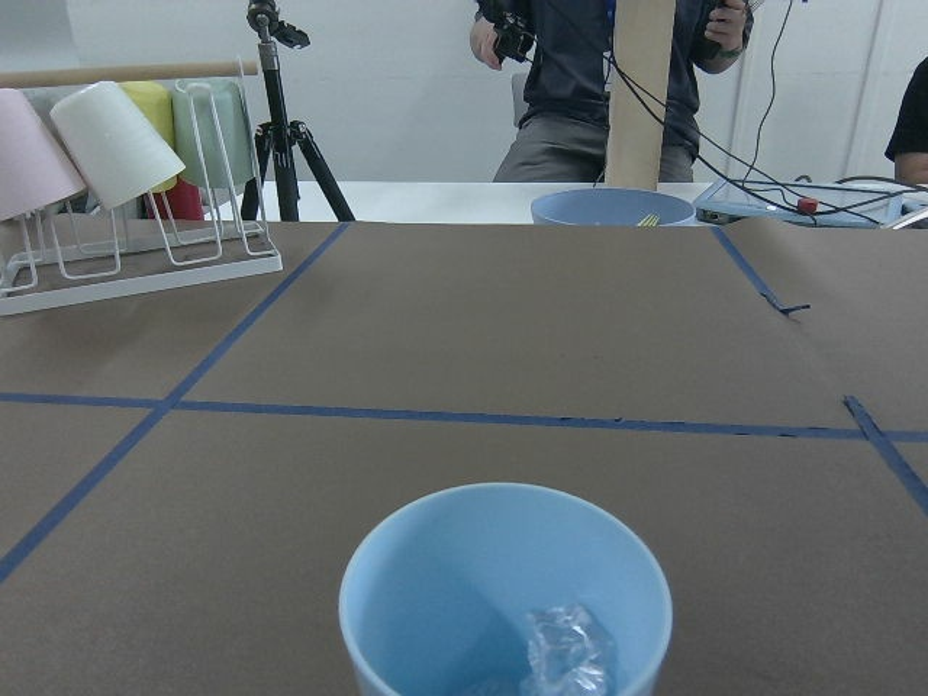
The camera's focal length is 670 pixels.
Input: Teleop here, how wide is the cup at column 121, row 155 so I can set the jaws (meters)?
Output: 0.063 meters
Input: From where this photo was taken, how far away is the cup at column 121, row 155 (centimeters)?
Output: 52.2 centimeters
